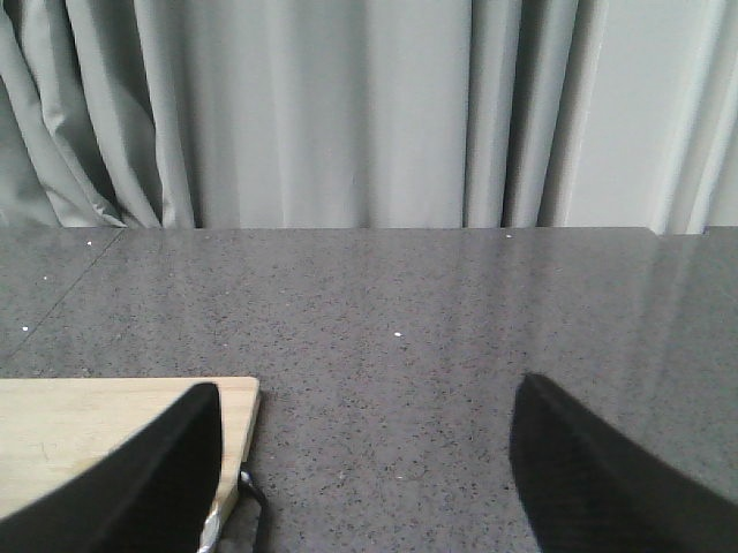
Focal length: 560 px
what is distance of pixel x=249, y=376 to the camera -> Approx. 463 mm.
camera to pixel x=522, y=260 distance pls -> Approx. 655 mm.
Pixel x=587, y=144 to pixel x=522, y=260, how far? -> Approx. 170 mm.
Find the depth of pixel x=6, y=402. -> Approx. 404 mm.
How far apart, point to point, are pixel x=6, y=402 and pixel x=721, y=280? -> Approx. 678 mm.
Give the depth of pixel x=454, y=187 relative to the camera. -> Approx. 709 mm.
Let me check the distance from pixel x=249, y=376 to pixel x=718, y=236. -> Approx. 607 mm.
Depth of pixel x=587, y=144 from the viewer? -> Approx. 691 mm.
